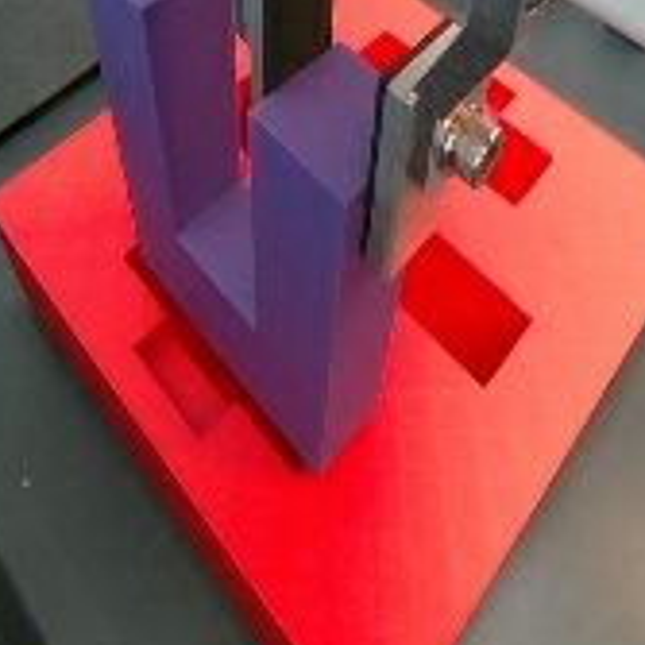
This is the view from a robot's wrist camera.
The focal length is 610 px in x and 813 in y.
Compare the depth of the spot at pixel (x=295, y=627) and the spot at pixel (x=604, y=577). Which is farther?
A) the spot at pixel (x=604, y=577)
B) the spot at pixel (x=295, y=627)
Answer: A) the spot at pixel (x=604, y=577)
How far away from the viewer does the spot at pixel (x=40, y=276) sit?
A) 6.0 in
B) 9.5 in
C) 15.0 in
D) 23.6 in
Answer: B) 9.5 in
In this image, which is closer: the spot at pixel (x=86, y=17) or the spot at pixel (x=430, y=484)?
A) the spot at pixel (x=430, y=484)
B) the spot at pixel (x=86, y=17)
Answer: A) the spot at pixel (x=430, y=484)
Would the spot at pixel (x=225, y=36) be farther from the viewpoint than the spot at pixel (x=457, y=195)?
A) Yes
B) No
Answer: B) No
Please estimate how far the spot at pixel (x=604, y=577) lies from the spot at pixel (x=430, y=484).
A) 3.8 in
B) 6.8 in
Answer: A) 3.8 in
